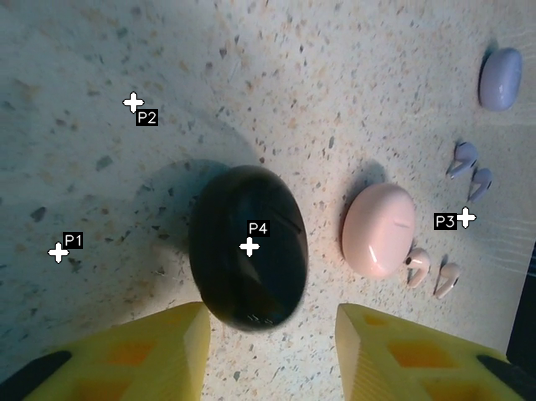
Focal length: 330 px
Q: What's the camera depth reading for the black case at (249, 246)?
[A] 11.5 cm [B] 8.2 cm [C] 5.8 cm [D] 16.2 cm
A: B
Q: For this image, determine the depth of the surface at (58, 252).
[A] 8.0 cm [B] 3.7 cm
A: A
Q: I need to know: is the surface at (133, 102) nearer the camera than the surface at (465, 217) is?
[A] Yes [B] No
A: A
